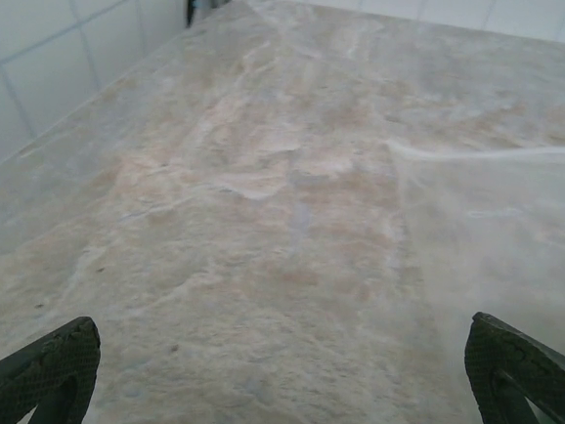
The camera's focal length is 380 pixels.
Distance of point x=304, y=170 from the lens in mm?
230
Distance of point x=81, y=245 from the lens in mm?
181
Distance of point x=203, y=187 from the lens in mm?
215
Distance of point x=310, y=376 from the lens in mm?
144
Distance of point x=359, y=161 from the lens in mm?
239
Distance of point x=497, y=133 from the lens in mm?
270
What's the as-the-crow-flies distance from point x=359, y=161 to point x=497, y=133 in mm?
111
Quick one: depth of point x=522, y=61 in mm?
363
